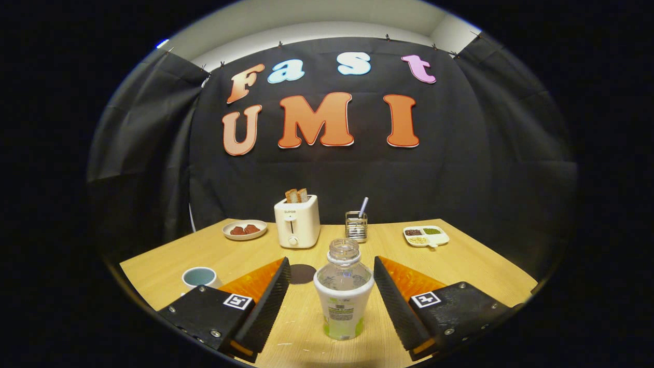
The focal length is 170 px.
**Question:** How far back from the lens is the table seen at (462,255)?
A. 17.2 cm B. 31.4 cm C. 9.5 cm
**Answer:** B

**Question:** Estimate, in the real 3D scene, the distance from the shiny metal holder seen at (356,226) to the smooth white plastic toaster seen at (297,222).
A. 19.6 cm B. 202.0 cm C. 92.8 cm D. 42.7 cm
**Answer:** A

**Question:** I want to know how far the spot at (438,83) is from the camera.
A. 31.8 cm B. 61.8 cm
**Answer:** B

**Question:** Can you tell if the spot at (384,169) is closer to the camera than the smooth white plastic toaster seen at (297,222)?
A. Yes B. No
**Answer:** B

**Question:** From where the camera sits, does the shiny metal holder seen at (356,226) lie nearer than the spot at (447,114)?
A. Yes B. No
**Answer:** A

